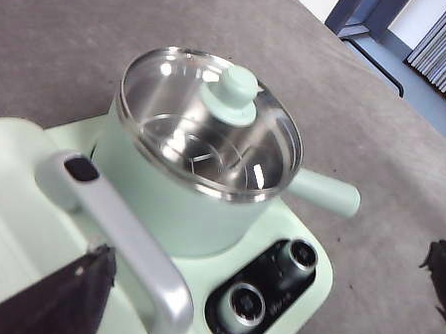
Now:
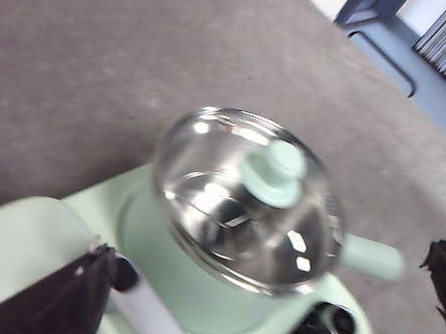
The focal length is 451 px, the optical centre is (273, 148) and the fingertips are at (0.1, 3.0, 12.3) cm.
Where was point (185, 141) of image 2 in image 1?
[153, 81]
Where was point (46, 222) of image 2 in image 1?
[18, 136]
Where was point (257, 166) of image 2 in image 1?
[215, 89]
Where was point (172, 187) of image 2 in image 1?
[142, 123]
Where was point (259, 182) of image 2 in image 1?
[218, 103]
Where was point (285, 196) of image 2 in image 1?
[242, 116]
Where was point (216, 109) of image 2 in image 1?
[179, 49]
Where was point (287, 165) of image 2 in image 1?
[242, 84]
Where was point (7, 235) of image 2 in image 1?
out of view
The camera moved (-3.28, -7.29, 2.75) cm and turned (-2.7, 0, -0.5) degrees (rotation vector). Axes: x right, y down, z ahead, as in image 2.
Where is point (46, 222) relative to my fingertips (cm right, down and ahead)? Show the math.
In image 1: (18, 136)
Lens distortion: small
With the camera's turn undone = (18, 136) rotated by (2.7, 0, 0.5) degrees = (18, 112)
Shift in y = 112 - 222 = -110 px
Pixels from centre = 112 - 148 = -36 px
Depth = (focal length · move down - pixels from centre · move ahead) / shift = (451 · (-7.29) - (-36) · 2.75) / (-110) = (-3287.79 - (-99)) / (-110) = -3188.79 / (-110) = 29.0 cm
Right of the camera = (x - centre x) · depth / focal length = (46 - 273) · 29.0 / 451 = -14.6 cm
Down from the camera = (y - centre y) · depth / focal length = (222 - 148) · 29.0 / 451 = 4.8 cm
Offset = (right, down, depth) - fingertips = (-14.6, 4.8, 29.0) - (0.1, 3.0, 12.3) = (-14.7, 1.8, 16.7) cm
Between the fingers? no
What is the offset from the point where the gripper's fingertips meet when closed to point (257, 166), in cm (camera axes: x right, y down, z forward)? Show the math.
In image 1: (215, 89)
Lens distortion: small
With the camera's turn undone = (215, 89) rotated by (2.7, 0, 0.5) degrees = (215, 67)
Shift in y = 67 - 166 = -99 px
Pixels from centre = 67 - 148 = -81 px
Depth = (focal length · move down - pixels from centre · move ahead) / shift = (451 · (-7.29) - (-81) · 2.75) / (-99) = (-3287.79 - (-222.75)) / (-99) = -3065.04 / (-99) = 31.0 cm
Right of the camera = (x - centre x) · depth / focal length = (257 - 273) · 31.0 / 451 = -1.1 cm
Down from the camera = (y - centre y) · depth / focal length = (166 - 148) · 31.0 / 451 = 1.2 cm
Offset = (right, down, depth) - fingertips = (-1.1, 1.2, 31.0) - (0.1, 3.0, 12.3) = (-1.2, -1.8, 18.7) cm
Between the fingers? no
